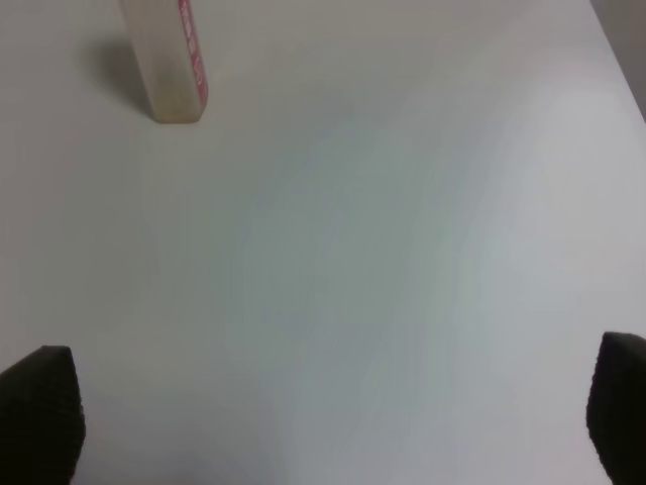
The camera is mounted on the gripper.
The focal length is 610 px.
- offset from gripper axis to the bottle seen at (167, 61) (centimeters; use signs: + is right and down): -11.6, -2.8
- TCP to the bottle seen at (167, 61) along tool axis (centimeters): 36.8
